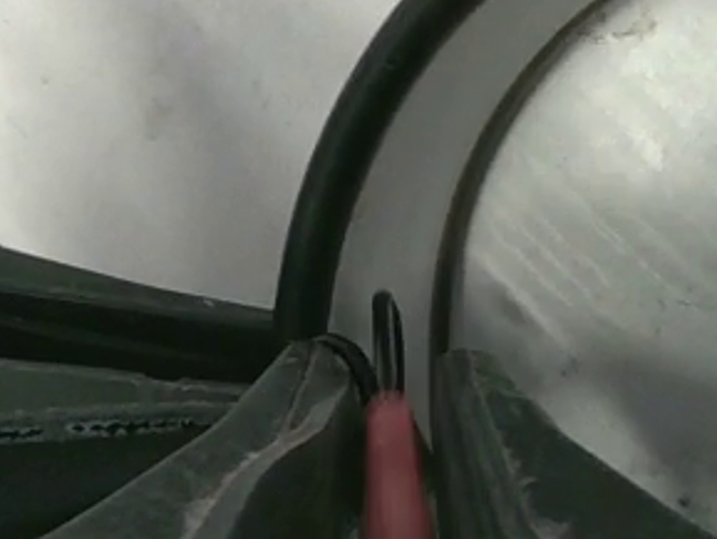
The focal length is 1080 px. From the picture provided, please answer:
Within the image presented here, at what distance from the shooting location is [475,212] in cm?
18.1

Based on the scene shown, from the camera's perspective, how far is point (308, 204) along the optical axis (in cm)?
16.2

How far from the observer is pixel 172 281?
0.22m

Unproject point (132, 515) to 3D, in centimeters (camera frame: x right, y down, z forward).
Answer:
(-1.7, 1.9, 8.5)

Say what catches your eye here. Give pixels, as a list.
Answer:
- red-sleeved wire (388, 532)

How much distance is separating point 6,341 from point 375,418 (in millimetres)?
56

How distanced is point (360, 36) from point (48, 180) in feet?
0.29

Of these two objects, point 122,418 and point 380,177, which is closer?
point 122,418

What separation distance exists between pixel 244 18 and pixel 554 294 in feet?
0.25

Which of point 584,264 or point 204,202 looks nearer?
point 584,264

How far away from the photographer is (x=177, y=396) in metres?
0.15

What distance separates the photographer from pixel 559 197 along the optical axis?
17.1 centimetres

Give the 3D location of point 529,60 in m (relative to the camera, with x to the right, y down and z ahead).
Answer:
(0.027, -0.033, 0.168)

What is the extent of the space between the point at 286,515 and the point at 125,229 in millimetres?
153

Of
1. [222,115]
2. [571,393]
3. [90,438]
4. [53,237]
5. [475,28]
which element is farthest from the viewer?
[53,237]

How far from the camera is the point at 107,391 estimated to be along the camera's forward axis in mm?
142

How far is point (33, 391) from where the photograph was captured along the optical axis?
5.28 inches

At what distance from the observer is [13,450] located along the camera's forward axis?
12.9 centimetres
